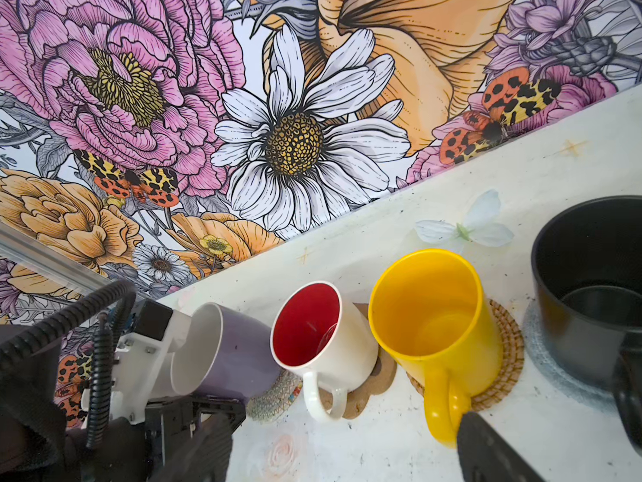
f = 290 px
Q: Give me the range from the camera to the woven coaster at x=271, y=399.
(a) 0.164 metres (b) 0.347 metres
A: b
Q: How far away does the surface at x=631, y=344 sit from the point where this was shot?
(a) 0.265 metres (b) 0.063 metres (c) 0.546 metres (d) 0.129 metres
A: d
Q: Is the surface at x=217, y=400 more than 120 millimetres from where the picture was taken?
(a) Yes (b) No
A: a
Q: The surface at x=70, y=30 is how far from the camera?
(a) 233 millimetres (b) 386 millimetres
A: b
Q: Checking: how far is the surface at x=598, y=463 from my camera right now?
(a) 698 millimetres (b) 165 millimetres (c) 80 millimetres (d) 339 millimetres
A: b
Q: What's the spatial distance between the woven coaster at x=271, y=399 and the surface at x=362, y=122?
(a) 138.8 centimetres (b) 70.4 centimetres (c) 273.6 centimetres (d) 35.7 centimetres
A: d
